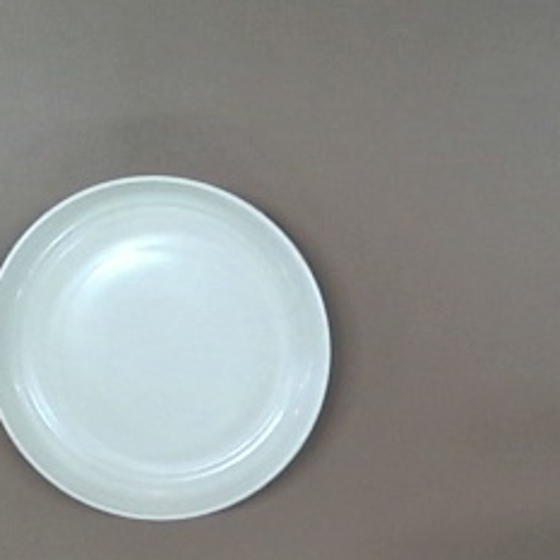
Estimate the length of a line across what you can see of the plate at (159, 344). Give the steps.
Physical size ≈ 20.1 cm
Edges: (156, 176), (156, 517)
Size in the image = 517 - 176 = 341 px
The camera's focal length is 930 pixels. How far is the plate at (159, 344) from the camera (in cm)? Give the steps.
Depth = focal length × physical size / size in the image = 930 × 20.1 / 341 = 54.8 cm
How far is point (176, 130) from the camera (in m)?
0.53
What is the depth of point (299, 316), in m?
0.54
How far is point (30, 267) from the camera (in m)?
0.53
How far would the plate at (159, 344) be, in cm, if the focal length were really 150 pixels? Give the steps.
Depth = focal length × physical size / size in the image = 150 × 20.1 / 341 = 8.8 cm
